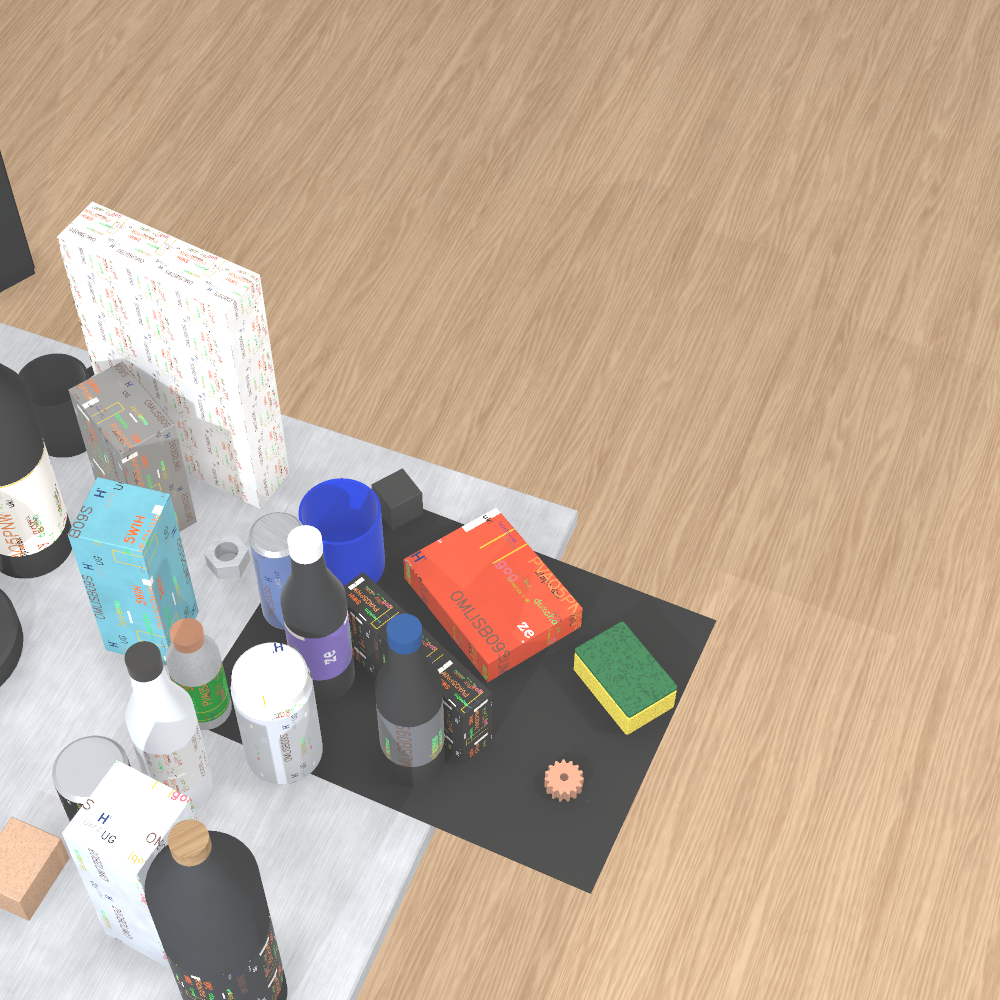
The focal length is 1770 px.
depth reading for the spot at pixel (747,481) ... 2.70 metres.
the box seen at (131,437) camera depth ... 1.70 metres.
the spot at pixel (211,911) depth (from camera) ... 1.32 metres.
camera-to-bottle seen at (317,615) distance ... 1.60 metres.
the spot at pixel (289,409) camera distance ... 2.77 metres.
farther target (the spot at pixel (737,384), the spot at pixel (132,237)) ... The spot at pixel (737,384).
